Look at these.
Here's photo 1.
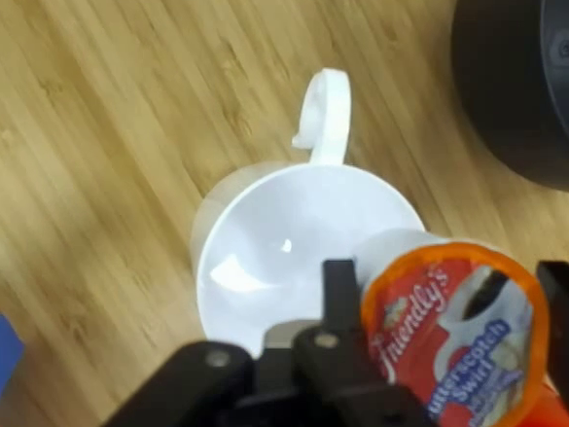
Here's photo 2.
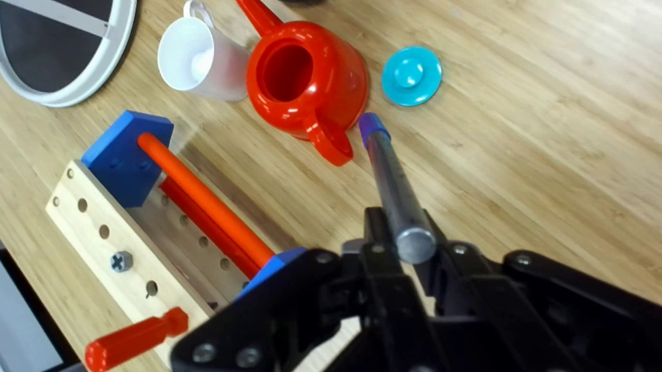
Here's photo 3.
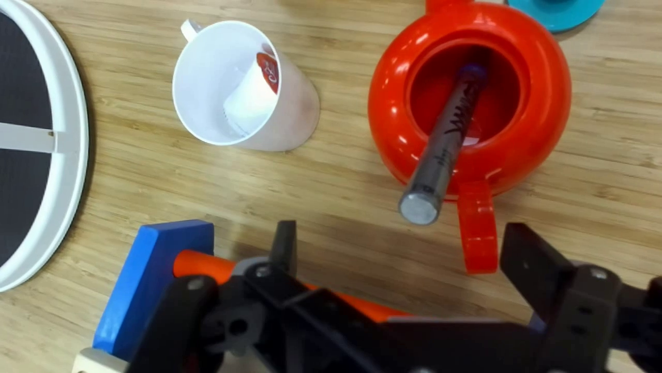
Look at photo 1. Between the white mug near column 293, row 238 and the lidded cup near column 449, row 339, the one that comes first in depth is the lidded cup.
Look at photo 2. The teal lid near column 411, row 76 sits 0.36 m from the camera.
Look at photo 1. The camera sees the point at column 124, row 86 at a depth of 0.27 m.
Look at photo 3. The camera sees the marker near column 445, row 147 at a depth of 0.16 m.
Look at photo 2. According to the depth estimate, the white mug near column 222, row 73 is 0.38 m from the camera.
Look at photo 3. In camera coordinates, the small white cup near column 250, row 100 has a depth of 0.25 m.
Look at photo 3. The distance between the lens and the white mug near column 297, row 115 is 0.25 m.
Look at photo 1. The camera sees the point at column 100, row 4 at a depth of 0.27 m.
